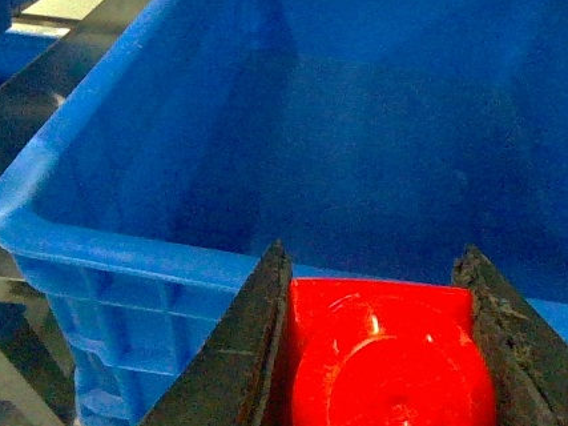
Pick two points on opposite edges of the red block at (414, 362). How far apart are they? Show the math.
Actual span ~ 2.8 cm
Edge pixels: (290, 362), (484, 362)
Span in the image = 484 - 290 = 194 px
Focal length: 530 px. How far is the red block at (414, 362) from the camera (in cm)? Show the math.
Distance = focal length * actual span / span in the image = 530 * 2.8 / 194 = 7.6 cm
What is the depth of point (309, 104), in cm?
54.5
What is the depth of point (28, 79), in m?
0.481
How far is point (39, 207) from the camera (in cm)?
19.6
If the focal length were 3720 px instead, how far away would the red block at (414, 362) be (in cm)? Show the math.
Distance = focal length * actual span / span in the image = 3720 * 2.8 / 194 = 53.7 cm
